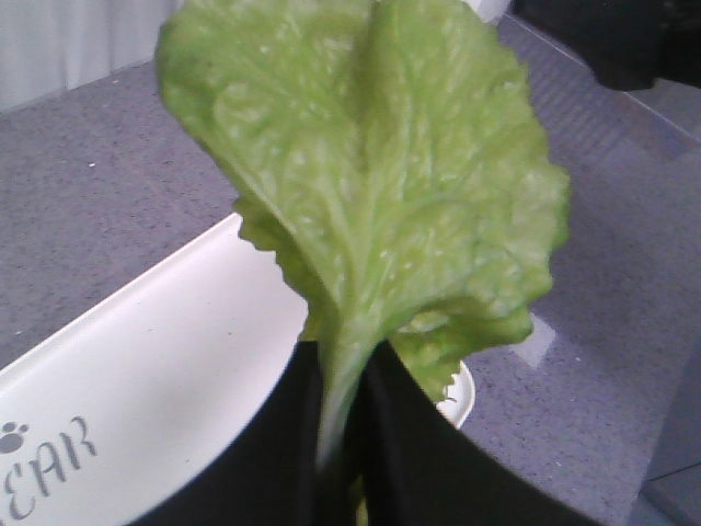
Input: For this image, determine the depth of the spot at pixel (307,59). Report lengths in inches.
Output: Depth: 4.4 inches.
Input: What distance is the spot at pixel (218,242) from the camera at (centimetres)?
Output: Looks like 47.4 centimetres.
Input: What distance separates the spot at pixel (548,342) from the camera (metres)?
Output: It's about 0.513 metres away.
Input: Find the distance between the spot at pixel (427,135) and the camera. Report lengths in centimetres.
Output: Around 10.9 centimetres.
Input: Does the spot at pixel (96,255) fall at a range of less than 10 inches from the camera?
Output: no
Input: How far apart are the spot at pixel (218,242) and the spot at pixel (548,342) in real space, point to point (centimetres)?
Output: Best guess: 31.9 centimetres.
